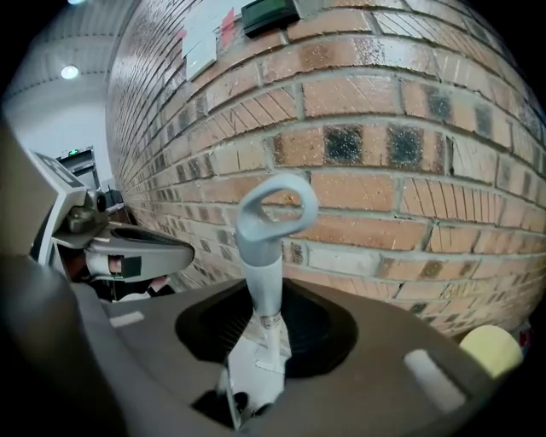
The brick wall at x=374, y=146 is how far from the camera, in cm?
11.7 cm
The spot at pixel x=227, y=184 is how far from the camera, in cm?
24.1 cm
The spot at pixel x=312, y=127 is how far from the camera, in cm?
13.9 cm
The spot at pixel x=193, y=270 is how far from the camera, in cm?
59.0 cm
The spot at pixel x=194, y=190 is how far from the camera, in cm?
30.0 cm
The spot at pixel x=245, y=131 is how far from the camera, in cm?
17.9 cm
